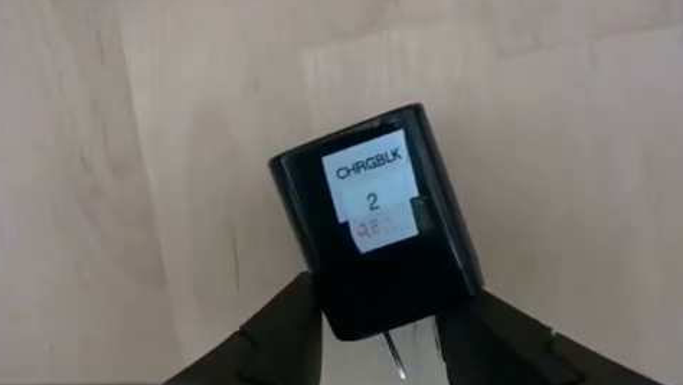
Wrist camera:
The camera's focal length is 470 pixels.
(1) Please determine how far apart the black charger at (376, 215) and the metal prong at (396, 356) are. Give it in millimetres. Roughly is fine.
Solution: 55 mm or so.
(2) How far is the black charger at (376, 215) from where the picture was taken, in millimetres? Roughly is fine.
Solution: The camera is 86 mm from the black charger at (376, 215).
(3) distance camera the metal prong at (396, 356)
Give it in millimetres. Roughly is fine.
Solution: Its depth is about 123 mm.
(4) Tell me the distance between the camera and the spot at pixel (46, 329). Give it in millimetres. Roughly is fine.
Solution: Around 136 mm.
(5) Depth estimate for the spot at pixel (368, 167), please. Give it in millimetres. Roughly is fine.
Solution: I'd estimate 85 mm.
